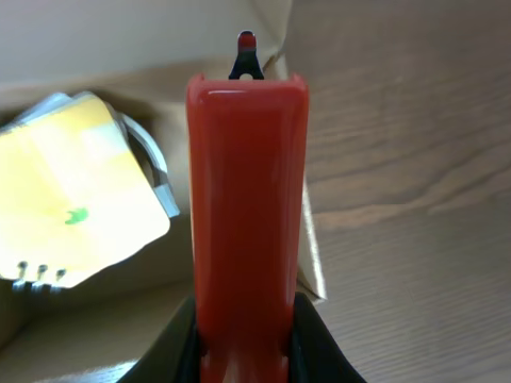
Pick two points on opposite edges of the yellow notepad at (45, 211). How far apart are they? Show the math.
Real size ~ 7.9 cm
Edges: (4, 132), (82, 280)
Apparent size = sqrt((82 - 4)**2 + (280 - 132)**2) = 167 px
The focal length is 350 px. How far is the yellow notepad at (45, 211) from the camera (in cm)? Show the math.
Depth = focal length * real size / apparent size = 350 * 7.9 / 167 = 16.6 cm
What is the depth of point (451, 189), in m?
0.311
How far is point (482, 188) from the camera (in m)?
0.317
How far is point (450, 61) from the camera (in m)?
0.307
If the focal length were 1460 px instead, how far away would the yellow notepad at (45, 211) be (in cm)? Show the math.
Depth = focal length * real size / apparent size = 1460 * 7.9 / 167 = 69.1 cm
